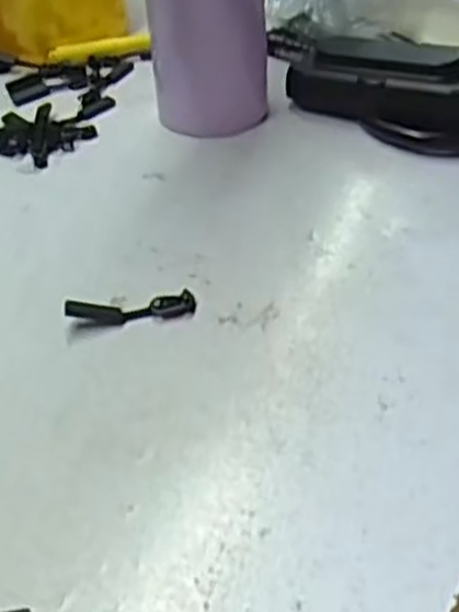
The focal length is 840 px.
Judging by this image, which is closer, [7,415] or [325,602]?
[325,602]

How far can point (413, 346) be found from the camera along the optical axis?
0.338 meters

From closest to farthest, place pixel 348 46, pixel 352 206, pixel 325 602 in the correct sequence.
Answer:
pixel 325 602 < pixel 352 206 < pixel 348 46

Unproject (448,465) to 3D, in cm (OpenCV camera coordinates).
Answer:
(7.4, 5.3, 29.8)

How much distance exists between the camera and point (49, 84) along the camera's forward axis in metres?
0.504

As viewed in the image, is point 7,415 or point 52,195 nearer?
point 7,415

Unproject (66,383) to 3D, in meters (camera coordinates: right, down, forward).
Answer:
(-0.064, 0.030, 0.332)

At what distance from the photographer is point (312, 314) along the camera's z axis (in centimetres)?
35.2

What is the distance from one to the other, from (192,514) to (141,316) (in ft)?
0.307

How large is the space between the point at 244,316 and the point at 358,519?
0.100 m

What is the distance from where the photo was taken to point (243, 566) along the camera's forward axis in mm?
276

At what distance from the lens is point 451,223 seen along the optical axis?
15.36 inches

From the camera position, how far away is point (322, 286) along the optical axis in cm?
36.4

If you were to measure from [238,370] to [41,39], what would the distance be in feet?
1.036

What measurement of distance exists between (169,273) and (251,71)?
0.152 m

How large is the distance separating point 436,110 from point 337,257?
107 millimetres

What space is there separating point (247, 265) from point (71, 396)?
0.099 meters

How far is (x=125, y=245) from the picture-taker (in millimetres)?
390

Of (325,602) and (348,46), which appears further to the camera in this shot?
(348,46)

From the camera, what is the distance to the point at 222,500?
0.960 ft

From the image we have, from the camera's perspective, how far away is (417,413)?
31.5 centimetres

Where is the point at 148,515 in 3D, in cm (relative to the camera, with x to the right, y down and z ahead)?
(-2.7, 6.8, 29.1)

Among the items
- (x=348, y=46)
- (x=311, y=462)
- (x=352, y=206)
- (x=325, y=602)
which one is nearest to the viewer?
(x=325, y=602)
